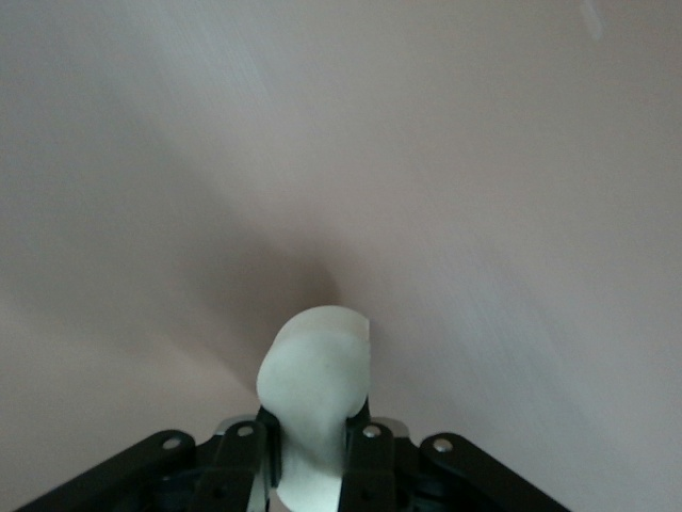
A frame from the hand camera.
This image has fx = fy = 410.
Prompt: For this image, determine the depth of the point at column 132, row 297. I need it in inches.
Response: 6.5 in

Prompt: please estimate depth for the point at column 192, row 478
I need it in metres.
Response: 0.106 m

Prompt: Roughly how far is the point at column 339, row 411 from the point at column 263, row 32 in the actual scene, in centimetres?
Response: 13.2 cm

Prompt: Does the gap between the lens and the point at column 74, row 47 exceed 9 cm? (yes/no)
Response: yes

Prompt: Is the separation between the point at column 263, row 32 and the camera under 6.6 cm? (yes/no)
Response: no

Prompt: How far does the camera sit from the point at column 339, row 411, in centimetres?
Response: 12.2 cm

